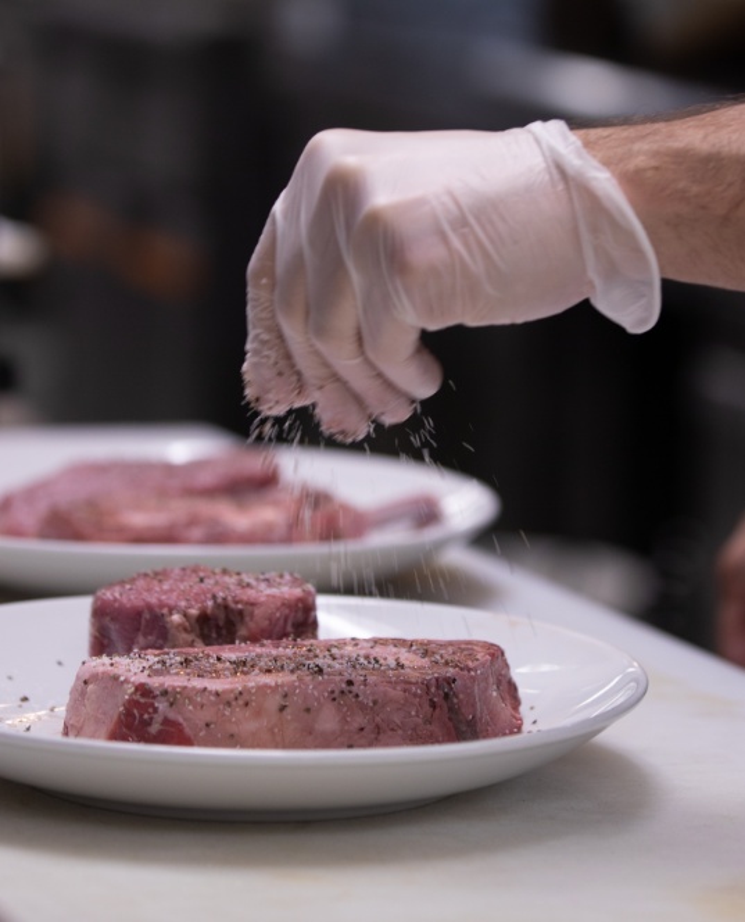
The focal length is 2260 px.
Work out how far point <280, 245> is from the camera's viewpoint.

Looks like 899mm.

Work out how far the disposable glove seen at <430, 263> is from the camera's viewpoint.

Looks like 852mm.

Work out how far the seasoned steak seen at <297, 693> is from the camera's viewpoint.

Looks like 789mm.

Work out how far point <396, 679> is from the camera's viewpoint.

Looks like 803mm.

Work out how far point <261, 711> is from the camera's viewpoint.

Looks like 785mm.

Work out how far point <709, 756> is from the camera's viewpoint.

Looks like 868mm.

